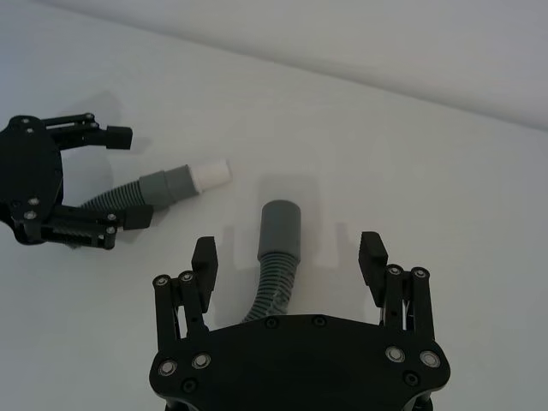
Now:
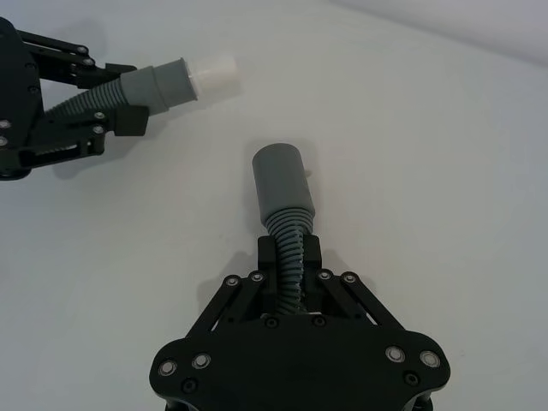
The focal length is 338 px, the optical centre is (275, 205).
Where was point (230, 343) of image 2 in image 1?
on the gripper
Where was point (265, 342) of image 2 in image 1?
on the gripper
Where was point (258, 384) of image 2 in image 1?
on the gripper
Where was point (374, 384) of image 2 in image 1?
on the gripper
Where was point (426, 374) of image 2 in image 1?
on the gripper
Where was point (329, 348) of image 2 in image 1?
on the gripper
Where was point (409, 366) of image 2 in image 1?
on the gripper
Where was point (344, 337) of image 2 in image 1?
on the gripper
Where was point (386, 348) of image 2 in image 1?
on the gripper
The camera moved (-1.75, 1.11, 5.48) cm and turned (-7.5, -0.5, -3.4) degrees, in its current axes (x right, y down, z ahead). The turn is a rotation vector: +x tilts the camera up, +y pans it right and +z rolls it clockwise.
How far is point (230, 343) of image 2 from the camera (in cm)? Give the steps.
In image 1: it moves with the camera, so can't triangulate
Depth ≈ 10.5 cm
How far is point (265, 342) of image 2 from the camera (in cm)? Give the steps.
In image 1: it moves with the camera, so can't triangulate
Depth ≈ 10.5 cm
